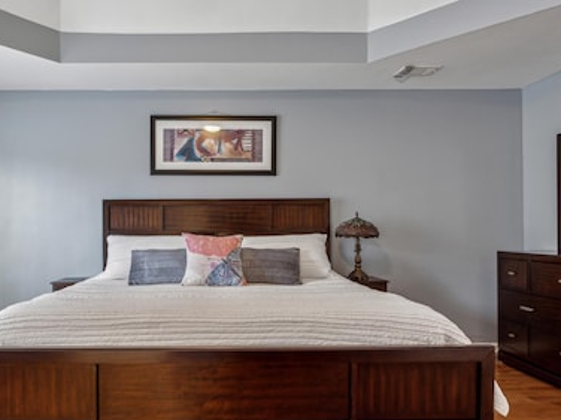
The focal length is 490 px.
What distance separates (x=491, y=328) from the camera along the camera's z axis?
14.3ft

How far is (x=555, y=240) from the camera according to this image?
13.4 ft

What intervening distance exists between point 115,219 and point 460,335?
9.37ft

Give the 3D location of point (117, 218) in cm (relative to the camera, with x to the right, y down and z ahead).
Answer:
(-134, 7, 389)

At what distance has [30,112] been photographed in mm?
3913

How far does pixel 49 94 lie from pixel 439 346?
3.56m

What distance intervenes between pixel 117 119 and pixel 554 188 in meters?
3.50

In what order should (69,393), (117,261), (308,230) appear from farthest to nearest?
(308,230) → (117,261) → (69,393)

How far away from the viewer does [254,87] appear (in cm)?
400

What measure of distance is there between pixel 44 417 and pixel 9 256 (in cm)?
266

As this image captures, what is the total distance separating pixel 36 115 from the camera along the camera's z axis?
12.9 ft

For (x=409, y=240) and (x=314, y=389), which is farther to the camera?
(x=409, y=240)

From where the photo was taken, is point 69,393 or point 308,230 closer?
point 69,393

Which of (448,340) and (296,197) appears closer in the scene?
(448,340)

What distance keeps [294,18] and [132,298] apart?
7.43 feet

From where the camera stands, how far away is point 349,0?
137 inches

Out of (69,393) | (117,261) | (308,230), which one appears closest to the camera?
(69,393)

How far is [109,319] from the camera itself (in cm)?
174

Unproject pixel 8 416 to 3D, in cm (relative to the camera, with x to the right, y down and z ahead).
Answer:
(-96, 73, 159)

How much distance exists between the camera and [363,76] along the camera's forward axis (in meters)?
3.84

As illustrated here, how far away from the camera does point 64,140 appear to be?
3935 millimetres

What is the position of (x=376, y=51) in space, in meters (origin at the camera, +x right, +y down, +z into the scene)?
(0.62, -1.05, 3.48)

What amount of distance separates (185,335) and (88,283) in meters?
1.39
